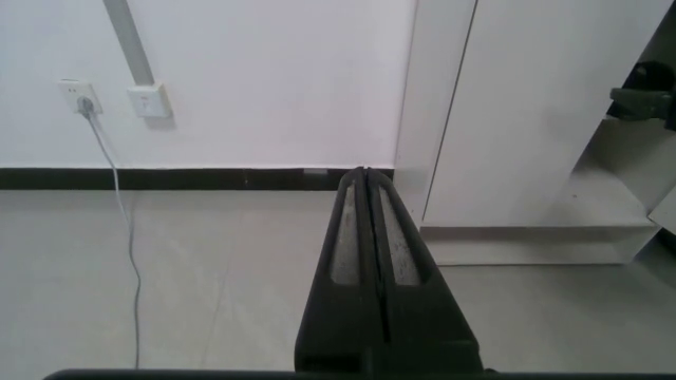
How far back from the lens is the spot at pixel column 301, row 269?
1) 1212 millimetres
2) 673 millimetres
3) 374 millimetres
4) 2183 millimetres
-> 2
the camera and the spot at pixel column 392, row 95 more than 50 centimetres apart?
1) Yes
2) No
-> 1
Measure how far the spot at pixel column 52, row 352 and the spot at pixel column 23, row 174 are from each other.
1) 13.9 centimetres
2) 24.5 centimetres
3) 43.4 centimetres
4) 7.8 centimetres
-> 3
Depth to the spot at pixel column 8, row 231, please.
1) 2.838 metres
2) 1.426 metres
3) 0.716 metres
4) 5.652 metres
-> 3
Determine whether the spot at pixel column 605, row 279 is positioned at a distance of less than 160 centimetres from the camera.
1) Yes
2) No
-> 1
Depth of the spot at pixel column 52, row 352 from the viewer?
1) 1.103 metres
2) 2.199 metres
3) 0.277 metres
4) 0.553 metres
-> 4
